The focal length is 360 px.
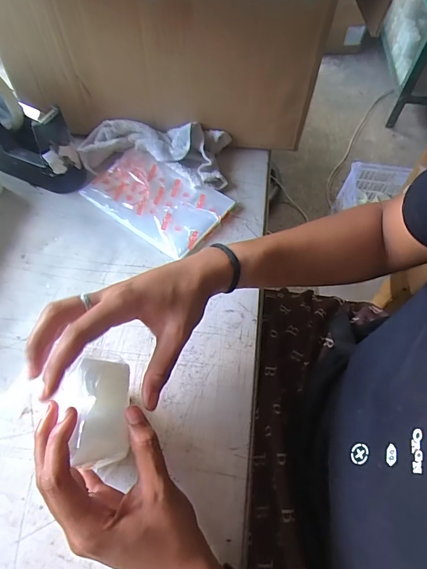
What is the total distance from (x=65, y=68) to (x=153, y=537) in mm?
508

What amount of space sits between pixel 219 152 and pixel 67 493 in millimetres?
464

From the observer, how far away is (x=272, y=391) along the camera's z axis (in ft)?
1.595

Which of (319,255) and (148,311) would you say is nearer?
(148,311)

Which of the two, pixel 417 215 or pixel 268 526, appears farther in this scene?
pixel 268 526

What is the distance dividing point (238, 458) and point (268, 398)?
14.9 cm

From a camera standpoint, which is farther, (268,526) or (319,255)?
(268,526)

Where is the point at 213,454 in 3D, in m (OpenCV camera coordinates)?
(0.000, 0.161, 0.344)

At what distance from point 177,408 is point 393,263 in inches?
10.80

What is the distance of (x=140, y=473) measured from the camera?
0.253m

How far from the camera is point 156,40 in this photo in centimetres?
40.9

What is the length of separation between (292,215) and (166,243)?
1145mm

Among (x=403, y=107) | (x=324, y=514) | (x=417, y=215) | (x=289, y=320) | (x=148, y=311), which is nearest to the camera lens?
(x=148, y=311)

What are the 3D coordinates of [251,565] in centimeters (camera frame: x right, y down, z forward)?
(4.0, 29.7, 38.4)

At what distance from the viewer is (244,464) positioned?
340 mm

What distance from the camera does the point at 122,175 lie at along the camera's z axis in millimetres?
506

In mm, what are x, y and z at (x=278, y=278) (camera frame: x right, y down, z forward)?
(64, -6, 358)

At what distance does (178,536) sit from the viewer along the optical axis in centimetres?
24.5

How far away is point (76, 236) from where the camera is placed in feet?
1.549

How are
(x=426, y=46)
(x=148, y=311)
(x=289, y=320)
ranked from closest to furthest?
(x=148, y=311) < (x=289, y=320) < (x=426, y=46)

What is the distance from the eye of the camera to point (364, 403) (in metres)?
0.331

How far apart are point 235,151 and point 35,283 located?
1.093 feet

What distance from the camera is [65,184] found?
50.0cm
